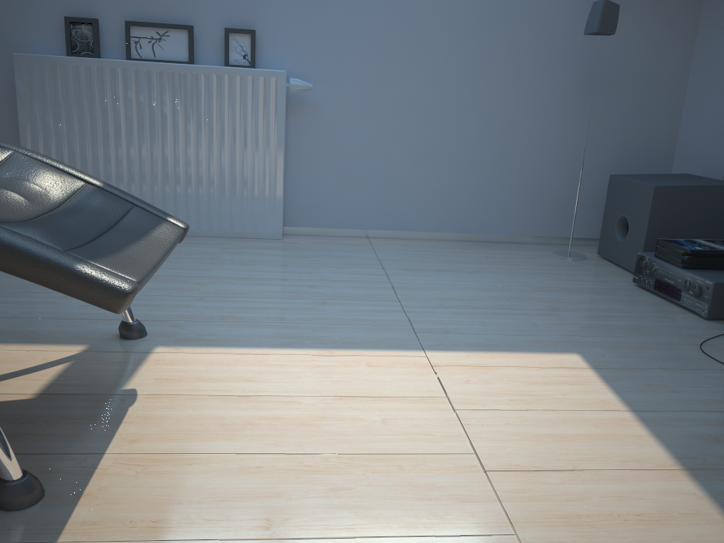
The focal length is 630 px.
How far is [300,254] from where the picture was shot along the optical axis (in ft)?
9.26

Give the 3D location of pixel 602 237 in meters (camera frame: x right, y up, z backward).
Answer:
(1.19, 0.17, -3.11)

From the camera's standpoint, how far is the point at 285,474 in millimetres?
1170

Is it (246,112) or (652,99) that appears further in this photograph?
(652,99)

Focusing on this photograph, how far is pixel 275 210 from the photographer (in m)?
3.06

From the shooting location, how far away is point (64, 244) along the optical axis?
1130 mm

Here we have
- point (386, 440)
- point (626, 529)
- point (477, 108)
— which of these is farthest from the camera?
point (477, 108)

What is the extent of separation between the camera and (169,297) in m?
2.14

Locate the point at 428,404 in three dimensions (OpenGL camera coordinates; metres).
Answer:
(0.16, -0.31, -1.48)

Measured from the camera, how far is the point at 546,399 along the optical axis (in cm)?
154

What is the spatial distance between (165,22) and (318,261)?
1338mm

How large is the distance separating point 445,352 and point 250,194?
62.0 inches

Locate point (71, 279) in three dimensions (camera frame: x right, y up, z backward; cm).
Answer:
(-48, -1, -104)

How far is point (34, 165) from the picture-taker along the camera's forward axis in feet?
4.88

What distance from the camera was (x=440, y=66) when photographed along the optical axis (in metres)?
3.08

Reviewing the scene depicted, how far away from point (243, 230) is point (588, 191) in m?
1.81

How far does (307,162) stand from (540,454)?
216 cm

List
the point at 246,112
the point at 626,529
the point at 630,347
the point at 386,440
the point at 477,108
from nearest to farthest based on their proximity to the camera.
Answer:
the point at 626,529
the point at 386,440
the point at 630,347
the point at 246,112
the point at 477,108

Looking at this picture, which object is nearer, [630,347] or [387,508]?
[387,508]

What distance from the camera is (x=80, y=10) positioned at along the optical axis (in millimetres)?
2857

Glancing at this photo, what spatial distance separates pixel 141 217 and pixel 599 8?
228 cm

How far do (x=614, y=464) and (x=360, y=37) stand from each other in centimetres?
236
